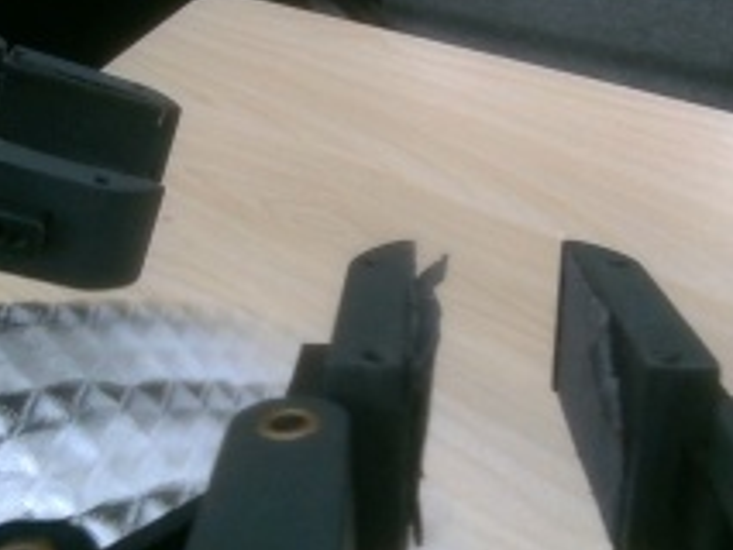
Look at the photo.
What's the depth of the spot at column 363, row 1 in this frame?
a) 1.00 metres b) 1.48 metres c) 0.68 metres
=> b
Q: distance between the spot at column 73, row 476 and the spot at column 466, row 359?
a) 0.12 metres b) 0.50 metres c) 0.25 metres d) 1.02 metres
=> c
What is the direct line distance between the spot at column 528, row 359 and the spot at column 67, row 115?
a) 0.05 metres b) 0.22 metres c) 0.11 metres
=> b
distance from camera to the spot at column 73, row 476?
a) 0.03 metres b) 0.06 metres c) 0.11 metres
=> c
